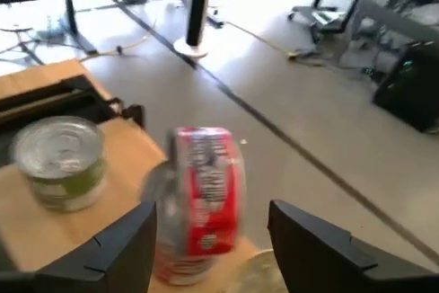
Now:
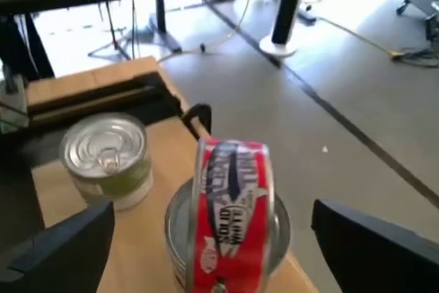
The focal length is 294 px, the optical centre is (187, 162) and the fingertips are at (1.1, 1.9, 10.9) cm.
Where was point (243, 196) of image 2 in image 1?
[219, 165]
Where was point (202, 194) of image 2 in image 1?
[189, 167]
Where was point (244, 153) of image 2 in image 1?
[213, 135]
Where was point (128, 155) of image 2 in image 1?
[86, 154]
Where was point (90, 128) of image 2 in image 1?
[43, 131]
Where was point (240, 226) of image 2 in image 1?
[220, 187]
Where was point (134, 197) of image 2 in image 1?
[93, 195]
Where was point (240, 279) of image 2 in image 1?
[223, 229]
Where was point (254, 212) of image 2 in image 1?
[229, 176]
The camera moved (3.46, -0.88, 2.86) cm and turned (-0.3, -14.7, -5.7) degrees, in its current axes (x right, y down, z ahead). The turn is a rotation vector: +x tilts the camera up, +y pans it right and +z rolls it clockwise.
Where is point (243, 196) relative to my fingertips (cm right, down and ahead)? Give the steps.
Same point in image 1: (219, 165)
Lens distortion: small
With the camera's turn undone = (219, 165) rotated by (0.3, 14.7, 5.7) degrees = (299, 171)
Shift in x = 299 − 243 = 56 px
Pixels from centre = 299 − 187 = 112 px
Depth = (focal length × move right − pixels from centre × move ahead) ÷ shift = (294 × 3.46 − 112 × 2.86) ÷ 56 = (1017.24 − 320.32) ÷ 56 = 696.92 ÷ 56 = 12.4 cm
Right of the camera = (x − centre x) × depth ÷ focal length = (243 − 187) × 12.4 ÷ 294 = 2.4 cm
Down from the camera = (y − centre y) × depth ÷ focal length = (196 − 162) × 12.4 ÷ 294 = 1.4 cm
From the fingertips = (right, down, depth) − fingertips = (2.4, 1.4, 12.4) − (1.1, 1.9, 10.9) = (1.3, -0.5, 1.5) cm
Is that point where the fingertips would close? no
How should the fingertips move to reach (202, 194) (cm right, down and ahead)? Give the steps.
Same point in image 1: (189, 167)
Lens distortion: small
With the camera's turn undone = (189, 167) rotated by (0.3, 14.7, 5.7) degrees = (266, 170)
Shift in x = 266 − 202 = 64 px
Pixels from centre = 266 − 187 = 79 px
Depth = (focal length × move right − pixels from centre × move ahead) ÷ shift = (294 × 3.46 − 79 × 2.86) ÷ 64 = (1017.24 − 225.94) ÷ 64 = 791.3 ÷ 64 = 12.4 cm
Right of the camera = (x − centre x) × depth ÷ focal length = (202 − 187) × 12.4 ÷ 294 = 0.6 cm
Down from the camera = (y − centre y) × depth ÷ focal length = (194 − 162) × 12.4 ÷ 294 = 1.3 cm
From the fingertips = (right, down, depth) − fingertips = (0.6, 1.3, 12.4) − (1.1, 1.9, 10.9) = (-0.5, -0.6, 1.5) cm
Is that point where the fingertips would close? no
